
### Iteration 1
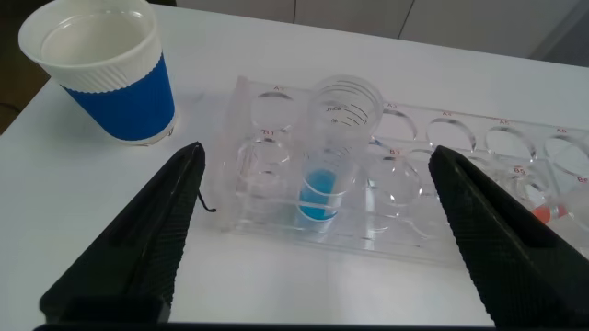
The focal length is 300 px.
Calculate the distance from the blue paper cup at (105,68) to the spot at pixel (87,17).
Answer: 55 millimeters.

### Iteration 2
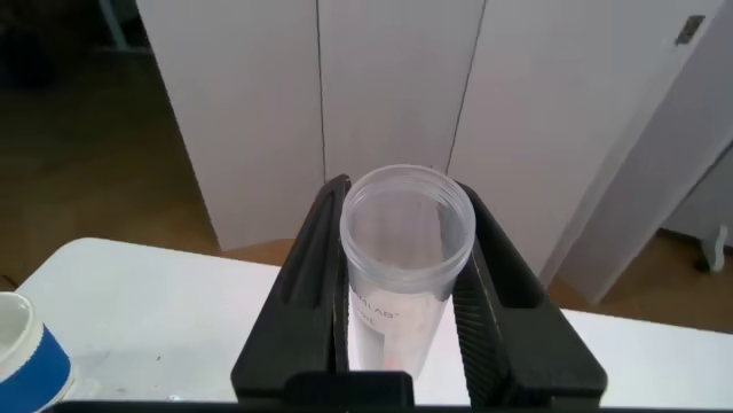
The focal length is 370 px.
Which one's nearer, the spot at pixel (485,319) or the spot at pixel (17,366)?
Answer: The spot at pixel (485,319).
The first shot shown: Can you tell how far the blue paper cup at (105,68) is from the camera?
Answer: 168 millimeters.
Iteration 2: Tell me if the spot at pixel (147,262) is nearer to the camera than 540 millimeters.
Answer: Yes.
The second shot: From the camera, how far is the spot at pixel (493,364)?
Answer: 73 millimeters.
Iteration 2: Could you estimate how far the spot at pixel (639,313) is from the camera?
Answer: 1190 millimeters.
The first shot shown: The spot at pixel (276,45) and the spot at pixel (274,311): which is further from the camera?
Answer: The spot at pixel (276,45).
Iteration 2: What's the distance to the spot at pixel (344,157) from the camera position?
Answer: 1176 millimeters.
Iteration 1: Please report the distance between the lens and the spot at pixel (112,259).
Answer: 70 millimeters.
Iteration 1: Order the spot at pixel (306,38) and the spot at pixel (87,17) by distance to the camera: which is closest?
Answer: The spot at pixel (87,17).
